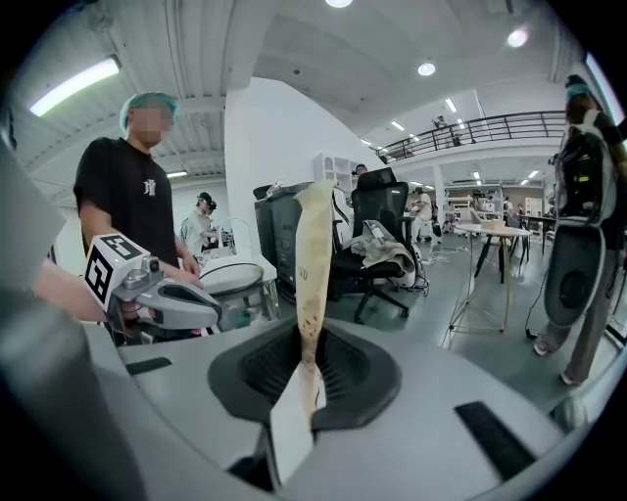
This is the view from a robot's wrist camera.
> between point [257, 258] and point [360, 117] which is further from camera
Point [360, 117].
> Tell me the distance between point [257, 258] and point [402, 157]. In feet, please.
23.3ft.
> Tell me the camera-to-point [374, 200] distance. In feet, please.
4.0ft.
